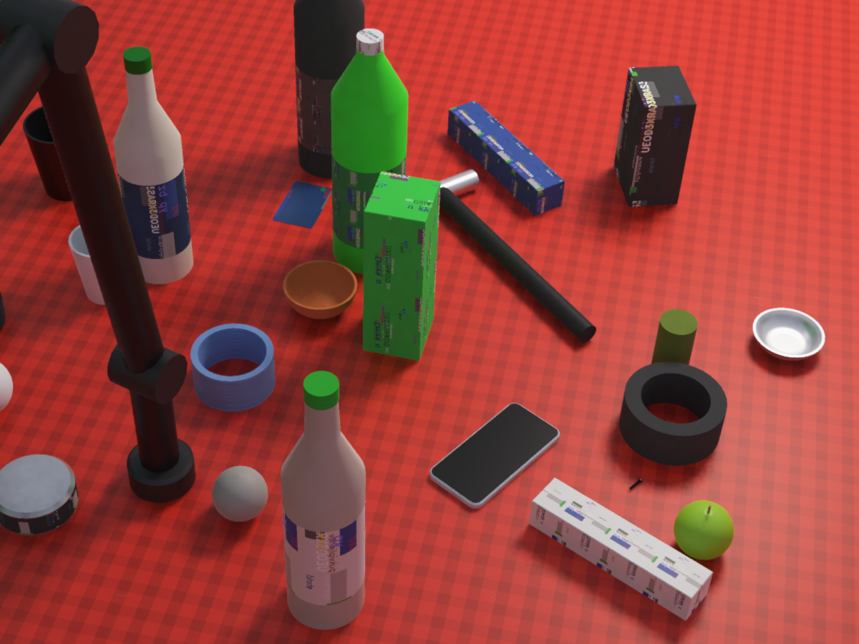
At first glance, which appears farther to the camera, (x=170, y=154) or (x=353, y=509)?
(x=170, y=154)

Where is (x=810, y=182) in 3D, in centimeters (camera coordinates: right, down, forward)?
(51.1, -18.7, 194.3)

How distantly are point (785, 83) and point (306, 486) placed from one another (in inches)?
45.89

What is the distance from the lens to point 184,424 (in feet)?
5.198

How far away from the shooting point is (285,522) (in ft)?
4.321

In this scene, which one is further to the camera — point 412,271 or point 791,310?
point 791,310

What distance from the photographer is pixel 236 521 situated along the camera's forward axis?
147.2 cm

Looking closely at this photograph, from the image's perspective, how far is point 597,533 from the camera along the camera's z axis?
56.97 inches

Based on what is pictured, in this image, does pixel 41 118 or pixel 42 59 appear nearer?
pixel 42 59

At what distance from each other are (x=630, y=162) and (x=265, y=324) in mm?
523

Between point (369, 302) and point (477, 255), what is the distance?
23.3 cm

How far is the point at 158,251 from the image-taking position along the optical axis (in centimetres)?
171.4

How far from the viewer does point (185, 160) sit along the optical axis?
1.929 metres

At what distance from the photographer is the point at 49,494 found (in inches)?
57.53

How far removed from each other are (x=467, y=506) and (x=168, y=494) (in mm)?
310

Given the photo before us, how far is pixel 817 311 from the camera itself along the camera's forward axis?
175.6 cm

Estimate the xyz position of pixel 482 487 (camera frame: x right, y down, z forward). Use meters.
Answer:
(0.056, 0.174, 1.523)
